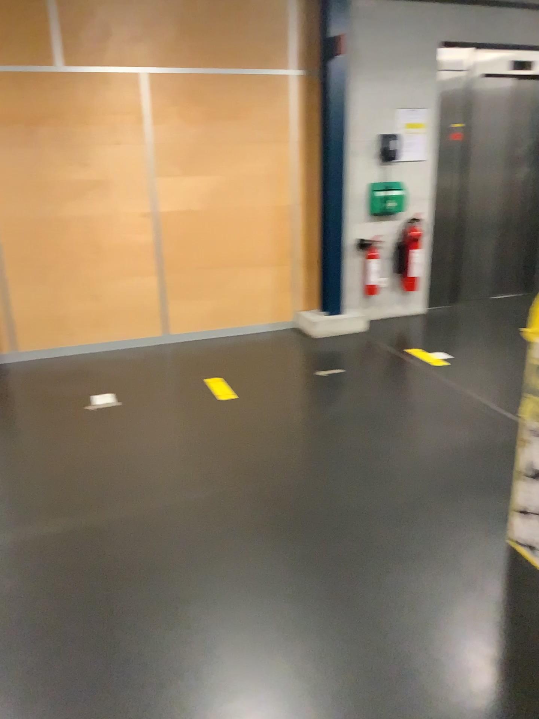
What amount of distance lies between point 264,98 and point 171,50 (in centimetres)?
76

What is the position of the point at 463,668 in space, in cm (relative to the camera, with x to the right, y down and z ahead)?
(57, 93, 175)

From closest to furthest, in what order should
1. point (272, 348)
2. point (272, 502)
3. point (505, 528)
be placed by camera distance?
point (505, 528) → point (272, 502) → point (272, 348)

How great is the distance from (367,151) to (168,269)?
1.82m

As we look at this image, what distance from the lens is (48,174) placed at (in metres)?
4.32

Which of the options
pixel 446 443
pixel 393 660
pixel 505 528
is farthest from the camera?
pixel 446 443

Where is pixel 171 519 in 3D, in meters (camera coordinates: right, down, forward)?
(-0.41, 0.71, 2.53)

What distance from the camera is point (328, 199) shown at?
487 cm

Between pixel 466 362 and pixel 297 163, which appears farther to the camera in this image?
pixel 297 163

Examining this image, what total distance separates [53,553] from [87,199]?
9.54 ft

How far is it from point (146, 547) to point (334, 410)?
5.13 feet

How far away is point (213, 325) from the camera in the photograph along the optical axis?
4.99m

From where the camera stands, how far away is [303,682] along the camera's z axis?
1717 mm

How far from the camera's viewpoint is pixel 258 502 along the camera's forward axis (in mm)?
2639

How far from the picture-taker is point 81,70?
13.7 feet

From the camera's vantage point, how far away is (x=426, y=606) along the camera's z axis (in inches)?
78.5

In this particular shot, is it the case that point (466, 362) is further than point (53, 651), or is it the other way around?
point (466, 362)

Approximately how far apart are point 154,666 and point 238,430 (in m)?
1.65

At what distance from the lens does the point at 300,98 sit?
4648 millimetres

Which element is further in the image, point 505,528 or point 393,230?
point 393,230

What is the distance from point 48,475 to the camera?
9.53ft

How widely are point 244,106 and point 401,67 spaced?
1.23 m

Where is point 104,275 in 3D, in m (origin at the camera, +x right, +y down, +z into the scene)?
(-1.28, -0.59, 4.64)
